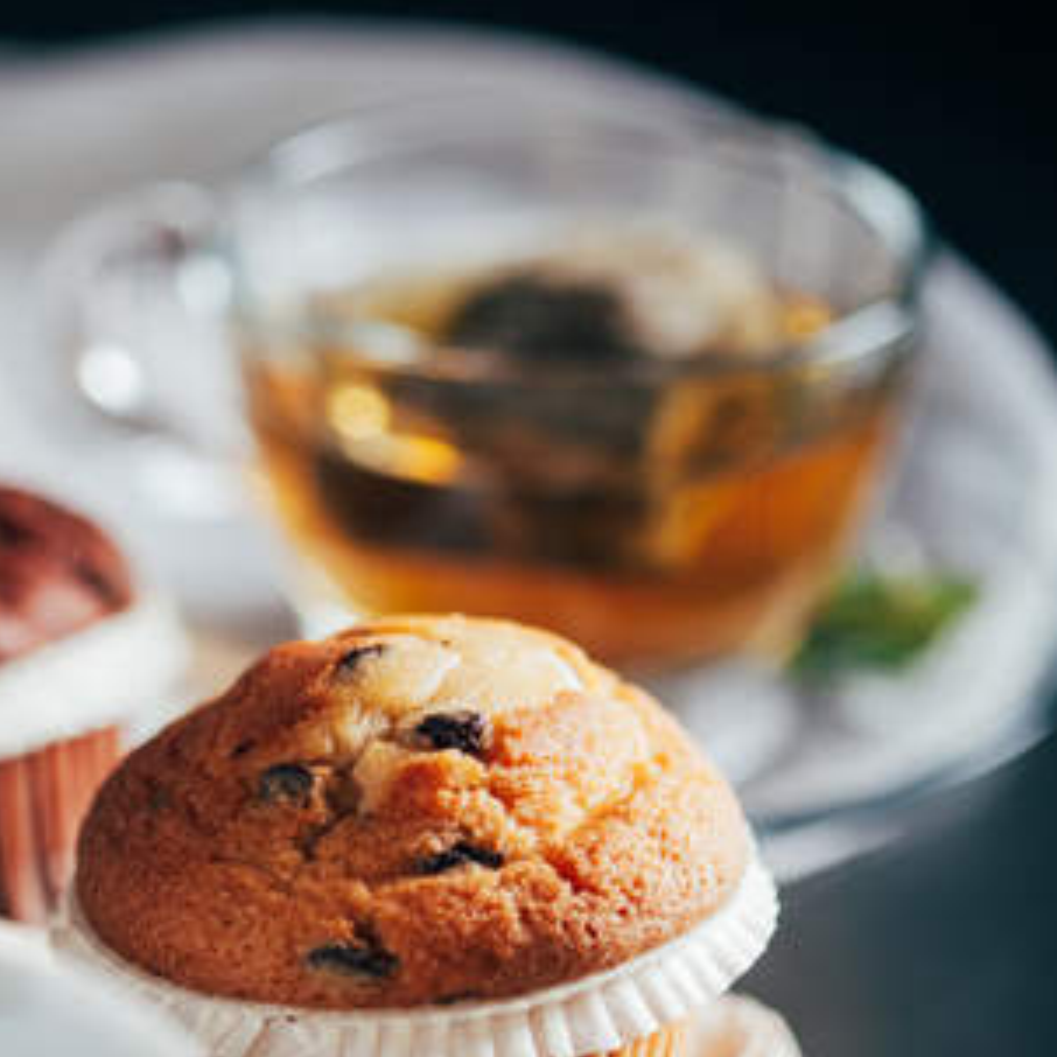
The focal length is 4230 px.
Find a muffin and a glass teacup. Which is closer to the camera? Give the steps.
Muffin: at (435, 911), depth ~ 45.6 cm
Glass teacup: at (526, 362), depth ~ 62.2 cm
Depths: 45.6 < 62.2
Closer: muffin
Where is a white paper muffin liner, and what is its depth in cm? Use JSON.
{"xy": [463, 1023], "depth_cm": 45.5}
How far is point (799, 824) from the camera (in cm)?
61.8
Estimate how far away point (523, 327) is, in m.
0.64
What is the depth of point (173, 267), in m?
0.72
